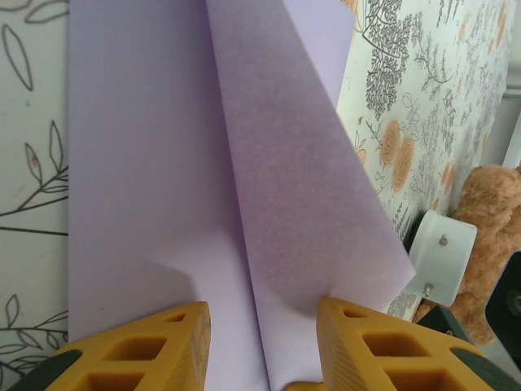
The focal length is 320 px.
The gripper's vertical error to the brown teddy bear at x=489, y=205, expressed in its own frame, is 0.100 metres down.
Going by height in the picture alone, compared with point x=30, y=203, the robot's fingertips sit lower.
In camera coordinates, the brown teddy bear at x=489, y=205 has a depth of 0.375 metres.
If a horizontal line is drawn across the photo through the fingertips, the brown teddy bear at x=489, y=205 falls above it.
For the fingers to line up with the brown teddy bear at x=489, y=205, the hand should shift 0.270 metres to the right.
